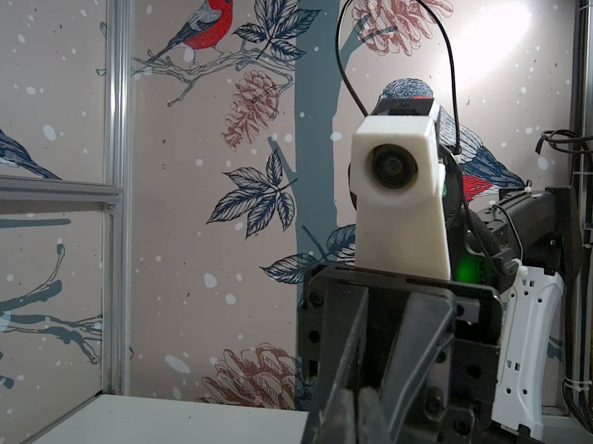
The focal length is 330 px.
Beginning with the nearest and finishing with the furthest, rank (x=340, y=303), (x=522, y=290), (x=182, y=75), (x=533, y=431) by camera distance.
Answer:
(x=340, y=303) < (x=533, y=431) < (x=522, y=290) < (x=182, y=75)

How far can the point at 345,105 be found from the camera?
2.290 feet

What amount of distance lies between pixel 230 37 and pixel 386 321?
75.6cm

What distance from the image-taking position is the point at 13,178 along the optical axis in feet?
2.063

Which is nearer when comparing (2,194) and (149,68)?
(2,194)

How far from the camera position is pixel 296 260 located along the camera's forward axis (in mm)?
752

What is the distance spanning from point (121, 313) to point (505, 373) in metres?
0.808

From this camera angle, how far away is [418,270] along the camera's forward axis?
0.549ft

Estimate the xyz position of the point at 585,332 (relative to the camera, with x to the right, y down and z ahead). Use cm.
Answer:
(58.6, 21.2, 59.5)

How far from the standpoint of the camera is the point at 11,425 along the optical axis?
682 millimetres

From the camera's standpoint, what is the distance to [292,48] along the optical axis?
0.720m

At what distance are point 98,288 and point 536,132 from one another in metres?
1.003

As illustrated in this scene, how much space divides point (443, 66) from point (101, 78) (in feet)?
2.434

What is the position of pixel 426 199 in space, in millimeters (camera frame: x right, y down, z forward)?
(57, -9, 139)

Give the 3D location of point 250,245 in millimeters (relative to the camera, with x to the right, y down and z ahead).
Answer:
(-94, 47, 778)

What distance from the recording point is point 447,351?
13.7cm

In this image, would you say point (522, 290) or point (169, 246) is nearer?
point (522, 290)

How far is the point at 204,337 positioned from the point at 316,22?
2.294 feet

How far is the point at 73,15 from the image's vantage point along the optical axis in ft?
2.438

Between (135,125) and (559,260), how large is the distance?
87.3cm

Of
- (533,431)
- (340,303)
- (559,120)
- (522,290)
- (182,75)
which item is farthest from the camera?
(182,75)

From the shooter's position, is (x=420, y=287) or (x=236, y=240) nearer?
(x=420, y=287)

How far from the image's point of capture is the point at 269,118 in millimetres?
745
